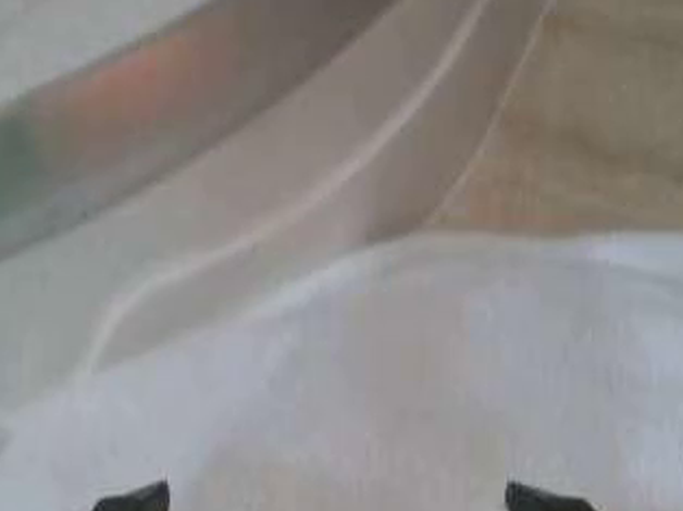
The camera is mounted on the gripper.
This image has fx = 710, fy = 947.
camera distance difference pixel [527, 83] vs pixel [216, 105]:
25.1 centimetres.
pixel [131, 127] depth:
34.5 centimetres.
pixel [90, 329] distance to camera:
34.8 centimetres.
